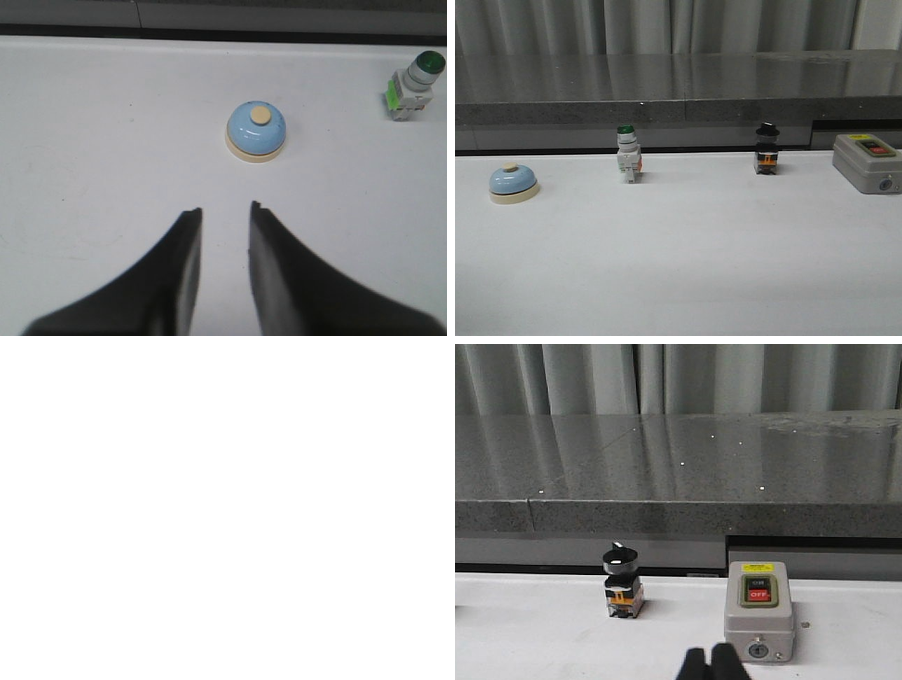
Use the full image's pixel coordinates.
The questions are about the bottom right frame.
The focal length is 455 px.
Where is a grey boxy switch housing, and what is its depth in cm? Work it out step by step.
Pixel: (760, 611)
Edges: (724, 612), (794, 612)
Size in pixels = 794 - 724 = 70 px
Physical size ~ 5.8 cm
Depth = focal length * physical size / size in pixels = 455 * 5.8 / 70 = 37.7 cm
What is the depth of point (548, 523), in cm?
52.3
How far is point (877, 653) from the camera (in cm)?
40.2
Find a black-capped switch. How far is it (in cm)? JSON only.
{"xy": [623, 580], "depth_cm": 44.7}
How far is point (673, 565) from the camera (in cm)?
54.7
